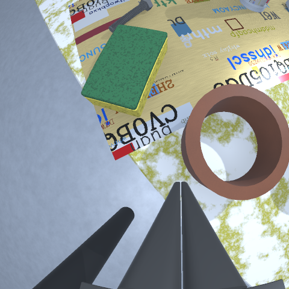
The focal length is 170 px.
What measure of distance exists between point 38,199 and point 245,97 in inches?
48.65

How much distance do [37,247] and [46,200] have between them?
1.350ft

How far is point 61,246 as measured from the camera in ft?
3.049

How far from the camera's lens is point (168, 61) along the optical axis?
0.189m

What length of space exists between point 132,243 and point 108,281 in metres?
0.360

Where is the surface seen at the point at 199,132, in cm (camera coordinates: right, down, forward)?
(4.1, -0.9, 12.8)

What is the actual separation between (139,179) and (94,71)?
78.4 centimetres

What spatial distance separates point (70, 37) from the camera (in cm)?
21.6

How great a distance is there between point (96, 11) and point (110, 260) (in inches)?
44.06

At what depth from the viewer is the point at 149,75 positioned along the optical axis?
0.159 metres

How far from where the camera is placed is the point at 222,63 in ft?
0.589

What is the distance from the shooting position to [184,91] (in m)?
0.182

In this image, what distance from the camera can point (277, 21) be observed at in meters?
0.176

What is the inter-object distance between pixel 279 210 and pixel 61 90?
122.2 centimetres

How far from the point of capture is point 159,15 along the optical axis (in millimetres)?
200

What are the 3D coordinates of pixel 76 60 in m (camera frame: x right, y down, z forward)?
(-0.097, -0.111, 0.207)

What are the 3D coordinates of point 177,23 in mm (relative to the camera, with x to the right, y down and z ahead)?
(36, -165, 195)

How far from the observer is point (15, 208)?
3.313ft
